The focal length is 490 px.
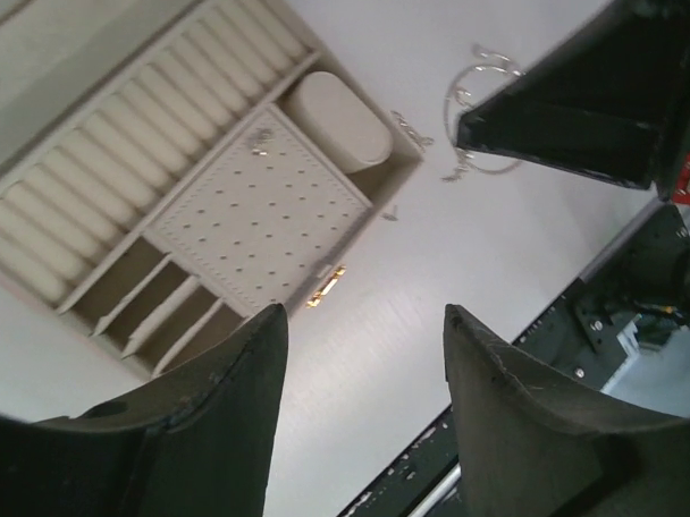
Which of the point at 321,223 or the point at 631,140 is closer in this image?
the point at 631,140

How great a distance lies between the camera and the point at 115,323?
0.936ft

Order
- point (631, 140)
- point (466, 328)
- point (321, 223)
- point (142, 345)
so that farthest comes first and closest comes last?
point (321, 223), point (142, 345), point (631, 140), point (466, 328)

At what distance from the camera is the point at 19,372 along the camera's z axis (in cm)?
32.8

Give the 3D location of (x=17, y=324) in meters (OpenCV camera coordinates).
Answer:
(-0.213, 0.043, 0.327)

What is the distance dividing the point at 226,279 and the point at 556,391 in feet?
0.803

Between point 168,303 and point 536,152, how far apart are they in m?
0.214

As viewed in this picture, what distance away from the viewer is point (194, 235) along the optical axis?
293 mm

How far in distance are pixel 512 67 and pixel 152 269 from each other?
38.5 centimetres

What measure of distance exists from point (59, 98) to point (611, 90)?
264 millimetres

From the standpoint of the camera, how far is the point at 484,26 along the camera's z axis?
457 mm

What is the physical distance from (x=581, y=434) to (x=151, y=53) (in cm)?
29.9

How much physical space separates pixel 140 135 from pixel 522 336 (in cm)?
38.7

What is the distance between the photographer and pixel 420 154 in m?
0.336

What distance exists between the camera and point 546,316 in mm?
493

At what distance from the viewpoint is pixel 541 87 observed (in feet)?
0.614

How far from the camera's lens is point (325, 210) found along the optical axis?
0.322 metres

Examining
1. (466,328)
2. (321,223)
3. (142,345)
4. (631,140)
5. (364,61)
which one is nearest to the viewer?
(466,328)

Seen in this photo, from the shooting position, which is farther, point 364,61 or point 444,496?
point 444,496

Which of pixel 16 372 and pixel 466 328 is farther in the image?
pixel 16 372

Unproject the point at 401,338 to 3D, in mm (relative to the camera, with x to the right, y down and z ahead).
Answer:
(50, 71, 431)

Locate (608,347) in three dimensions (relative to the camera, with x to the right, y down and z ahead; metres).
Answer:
(0.291, 0.098, 0.522)

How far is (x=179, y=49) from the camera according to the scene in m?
0.292
